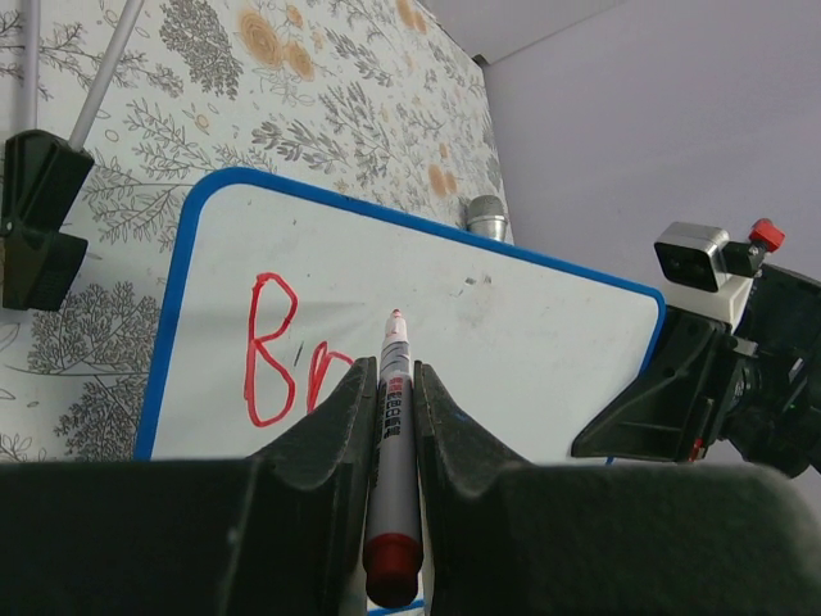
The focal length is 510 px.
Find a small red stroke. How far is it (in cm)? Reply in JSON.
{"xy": [254, 340], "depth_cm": 19.6}
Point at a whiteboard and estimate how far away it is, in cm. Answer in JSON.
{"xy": [289, 275], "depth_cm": 19.6}
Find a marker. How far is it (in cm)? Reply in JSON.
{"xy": [391, 555], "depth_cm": 7.8}
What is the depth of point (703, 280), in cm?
33.8
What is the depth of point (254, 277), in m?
0.19
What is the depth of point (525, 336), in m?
0.27
